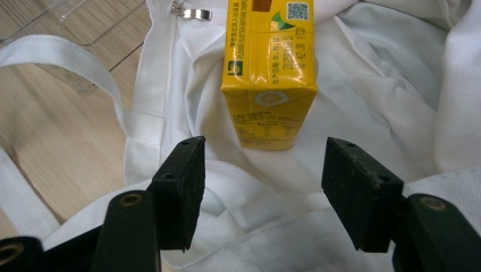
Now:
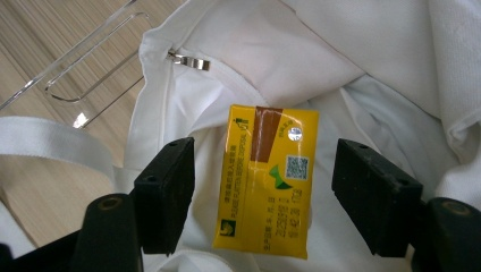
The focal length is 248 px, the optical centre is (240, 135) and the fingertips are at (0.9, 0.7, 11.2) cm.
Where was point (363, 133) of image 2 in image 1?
[364, 57]
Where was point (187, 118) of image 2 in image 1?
[192, 57]
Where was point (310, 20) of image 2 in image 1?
out of view
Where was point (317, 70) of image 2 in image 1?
out of view
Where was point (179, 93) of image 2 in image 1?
[184, 37]
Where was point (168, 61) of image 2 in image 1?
[173, 16]
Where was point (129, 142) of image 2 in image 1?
[137, 84]
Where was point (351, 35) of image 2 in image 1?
out of view
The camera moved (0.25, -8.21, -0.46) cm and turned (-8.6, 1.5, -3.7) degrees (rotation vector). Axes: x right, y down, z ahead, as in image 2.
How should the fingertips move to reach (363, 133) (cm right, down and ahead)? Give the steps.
In image 1: (364, 57)
Lens distortion: small
With the camera's turn undone = (364, 57) rotated by (8.6, -1.5, 3.7) degrees = (369, 24)
Disparity in y = 24 - 133 = -109 px
Pixels from centre = 24 - 135 = -111 px
Depth = (focal length · move down - pixels from centre · move ahead) / disparity = (248 · (-8.21) - (-111) · (-0.46)) / (-109) = (-2036.08 - 51.06) / (-109) = -2087.14 / (-109) = 19.1 cm
Right of the camera = (x - centre x) · depth / focal length = (363 - 240) · 19.1 / 248 = 9.5 cm
Down from the camera = (y - centre y) · depth / focal length = (133 - 135) · 19.1 / 248 = -0.2 cm
Offset = (right, down, depth) - fingertips = (9.5, -0.2, 19.1) - (0.9, 0.7, 11.2) = (8.6, -0.9, 7.9) cm
Would the fingertips close on that exact spot? no
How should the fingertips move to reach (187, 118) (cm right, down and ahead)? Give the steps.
In image 1: (192, 57)
Lens distortion: small
With the camera's turn undone = (192, 57) rotated by (8.6, -1.5, 3.7) degrees = (189, 10)
Disparity in y = 10 - 118 = -108 px
Pixels from centre = 10 - 135 = -125 px
Depth = (focal length · move down - pixels from centre · move ahead) / disparity = (248 · (-8.21) - (-125) · (-0.46)) / (-108) = (-2036.08 - 57.5) / (-108) = -2093.58 / (-108) = 19.4 cm
Right of the camera = (x - centre x) · depth / focal length = (187 - 240) · 19.4 / 248 = -4.1 cm
Down from the camera = (y - centre y) · depth / focal length = (118 - 135) · 19.4 / 248 = -1.3 cm
Offset = (right, down, depth) - fingertips = (-4.1, -1.3, 19.4) - (0.9, 0.7, 11.2) = (-5.0, -2.0, 8.2) cm
Would the fingertips close on that exact spot? no
